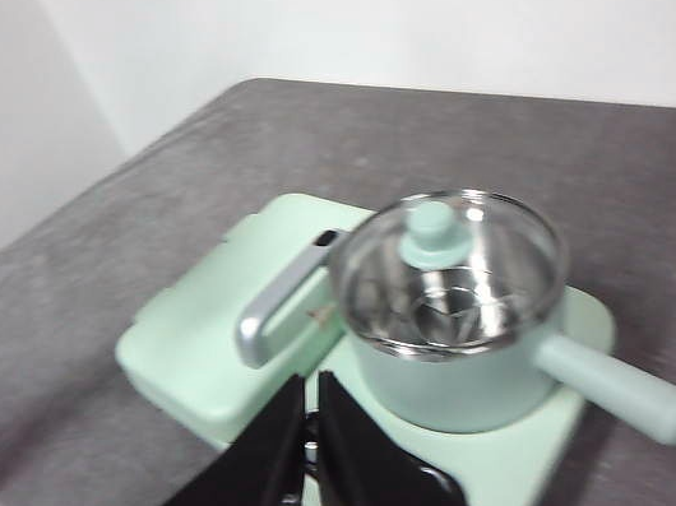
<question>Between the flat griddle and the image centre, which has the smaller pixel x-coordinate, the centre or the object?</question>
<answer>the object</answer>
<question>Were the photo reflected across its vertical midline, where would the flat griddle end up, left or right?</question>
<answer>right</answer>
